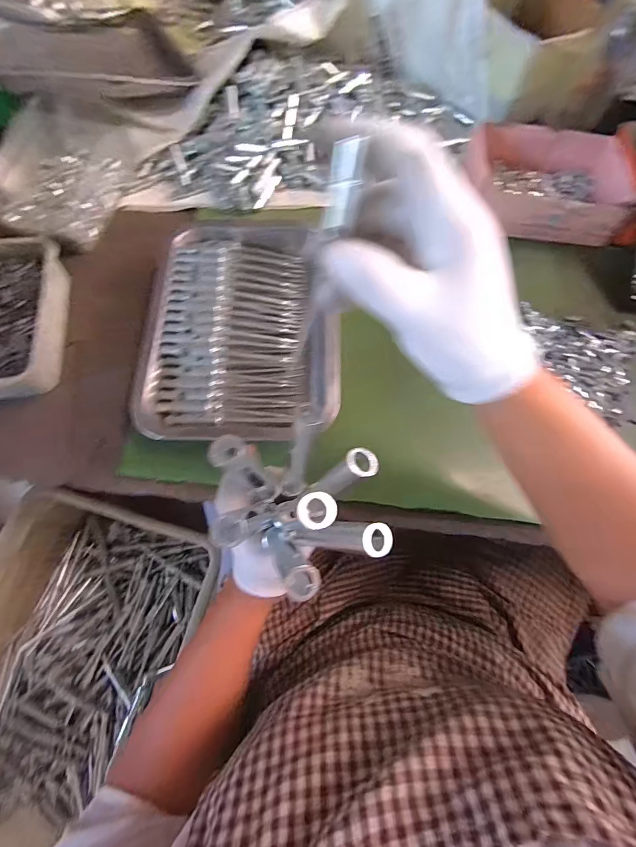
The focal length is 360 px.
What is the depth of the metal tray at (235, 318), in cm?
36.9
